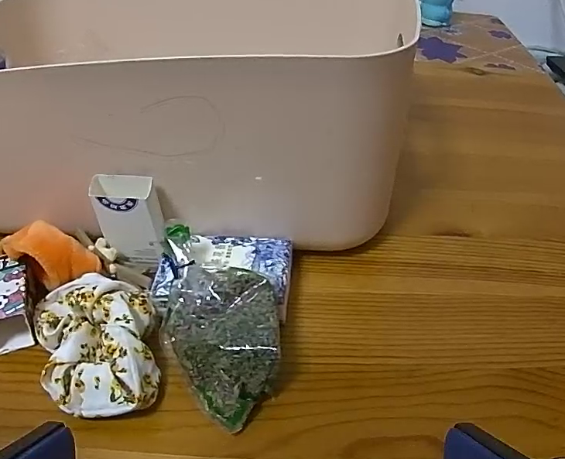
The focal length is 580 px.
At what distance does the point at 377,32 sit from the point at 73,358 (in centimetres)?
29.8

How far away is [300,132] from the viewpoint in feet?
0.84

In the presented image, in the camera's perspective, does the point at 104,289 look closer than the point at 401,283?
Yes

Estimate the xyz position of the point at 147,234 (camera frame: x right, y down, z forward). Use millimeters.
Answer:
(-67, 2, 281)

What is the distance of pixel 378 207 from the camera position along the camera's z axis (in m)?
0.30

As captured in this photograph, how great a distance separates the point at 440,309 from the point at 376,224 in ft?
0.19

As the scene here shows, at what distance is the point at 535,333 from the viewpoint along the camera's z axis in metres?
0.27

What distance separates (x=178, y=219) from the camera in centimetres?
29.3

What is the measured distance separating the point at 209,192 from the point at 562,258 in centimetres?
20.5

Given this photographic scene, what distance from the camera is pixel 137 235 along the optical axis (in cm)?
28.2

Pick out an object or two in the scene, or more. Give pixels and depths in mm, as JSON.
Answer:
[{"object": "pink bin", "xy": [193, 138], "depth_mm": 261}]

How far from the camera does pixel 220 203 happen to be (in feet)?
0.94

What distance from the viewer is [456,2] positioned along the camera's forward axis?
0.70 metres

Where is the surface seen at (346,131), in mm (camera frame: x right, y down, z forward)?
(29, -44, 256)

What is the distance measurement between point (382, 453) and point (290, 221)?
125 millimetres

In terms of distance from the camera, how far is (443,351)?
26.0 centimetres

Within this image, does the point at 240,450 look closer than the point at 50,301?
Yes

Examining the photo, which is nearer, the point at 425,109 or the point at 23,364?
the point at 23,364
